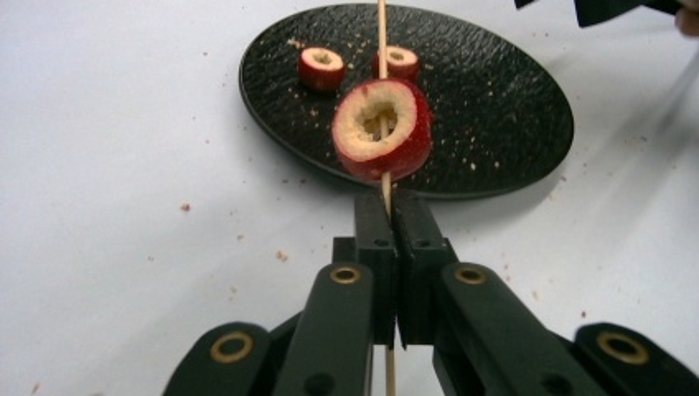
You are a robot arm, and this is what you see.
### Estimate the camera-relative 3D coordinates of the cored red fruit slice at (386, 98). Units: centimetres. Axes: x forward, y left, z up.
8.8, -0.9, 2.5

